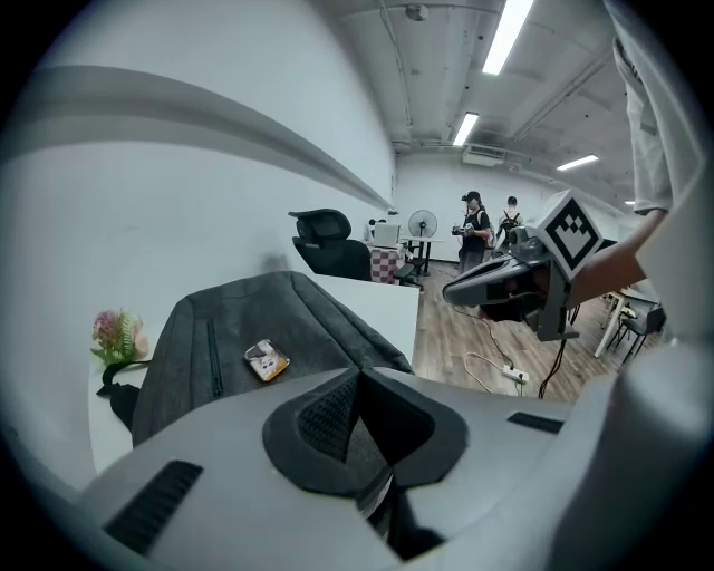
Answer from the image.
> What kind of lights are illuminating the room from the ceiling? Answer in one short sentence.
The room is lit by long, bright white strip lights.
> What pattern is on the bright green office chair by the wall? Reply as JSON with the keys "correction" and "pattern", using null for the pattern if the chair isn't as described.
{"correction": "The office chair by the wall is black, not bright green.", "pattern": null}
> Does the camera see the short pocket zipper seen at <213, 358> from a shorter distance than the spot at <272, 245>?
yes
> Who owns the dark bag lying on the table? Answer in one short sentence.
The photo doesn't show who owns the bag, so I can't tell.
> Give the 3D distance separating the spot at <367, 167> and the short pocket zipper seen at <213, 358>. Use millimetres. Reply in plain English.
The spot at <367, 167> and the short pocket zipper seen at <213, 358> are 2332 millimetres apart.
